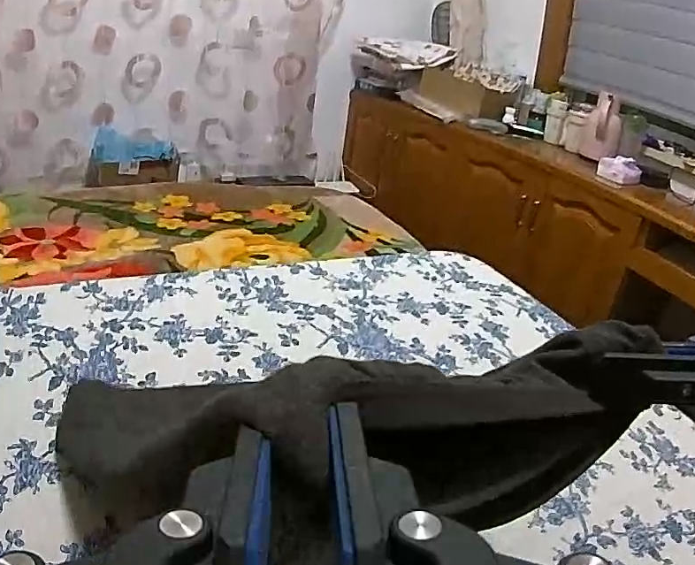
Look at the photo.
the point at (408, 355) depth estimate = 0.430 m
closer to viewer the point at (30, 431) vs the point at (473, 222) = the point at (30, 431)
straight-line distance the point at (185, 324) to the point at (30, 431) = 0.156 m
